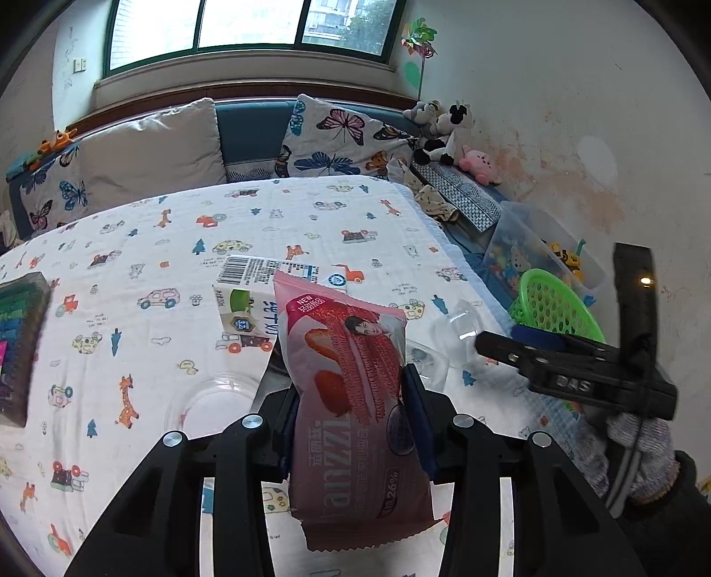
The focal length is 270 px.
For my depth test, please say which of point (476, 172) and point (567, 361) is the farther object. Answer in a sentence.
Between point (476, 172) and point (567, 361), the one lying at greater depth is point (476, 172).
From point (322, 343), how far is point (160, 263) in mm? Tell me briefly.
Measured point to point, point (322, 343) and point (160, 263) are 289mm apart.
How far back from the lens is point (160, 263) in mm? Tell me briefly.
Point (160, 263) appears at a camera distance of 273mm.
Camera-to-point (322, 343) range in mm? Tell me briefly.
Judging by eye, point (322, 343) is 105mm from the camera.
